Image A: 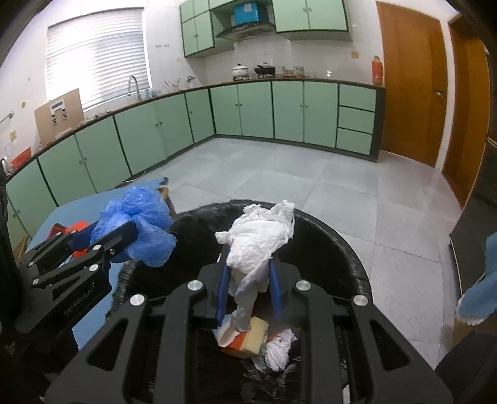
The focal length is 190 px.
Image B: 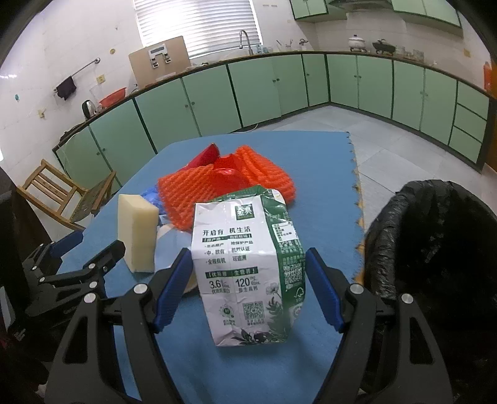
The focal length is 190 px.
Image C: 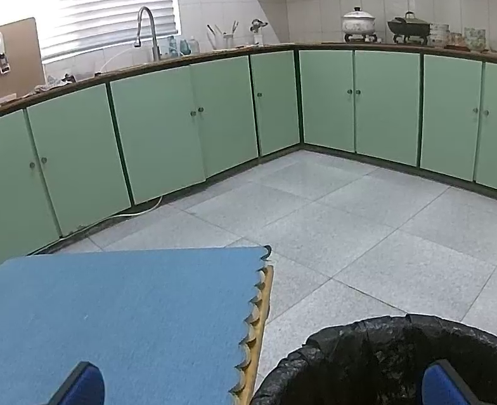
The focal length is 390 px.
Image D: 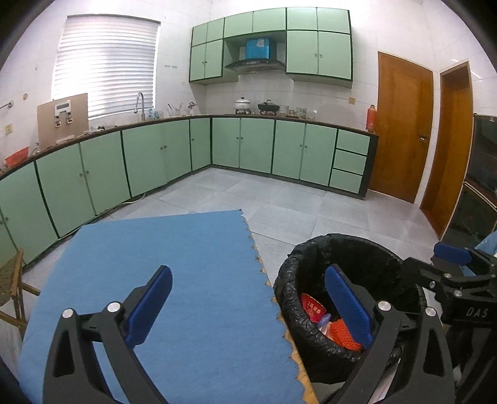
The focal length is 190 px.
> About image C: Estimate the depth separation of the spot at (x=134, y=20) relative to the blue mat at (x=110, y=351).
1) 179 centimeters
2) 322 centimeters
1) 179 centimeters
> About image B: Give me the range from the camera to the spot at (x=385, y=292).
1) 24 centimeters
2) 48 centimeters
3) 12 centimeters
3) 12 centimeters
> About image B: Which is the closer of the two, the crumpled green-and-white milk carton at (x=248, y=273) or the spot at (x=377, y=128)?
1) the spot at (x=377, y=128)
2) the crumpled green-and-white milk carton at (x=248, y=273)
2) the crumpled green-and-white milk carton at (x=248, y=273)
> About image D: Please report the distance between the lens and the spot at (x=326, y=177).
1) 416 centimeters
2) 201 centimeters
2) 201 centimeters
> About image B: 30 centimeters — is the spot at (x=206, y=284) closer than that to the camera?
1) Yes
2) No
1) Yes
